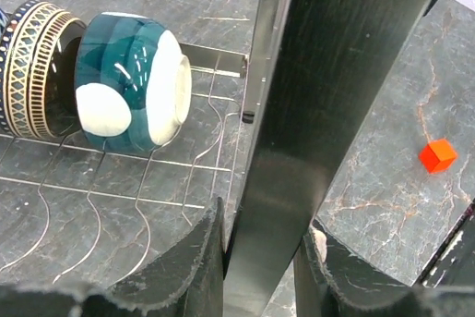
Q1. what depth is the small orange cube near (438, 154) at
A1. 42.6 cm

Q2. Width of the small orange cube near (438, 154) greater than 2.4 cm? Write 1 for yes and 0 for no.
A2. 1

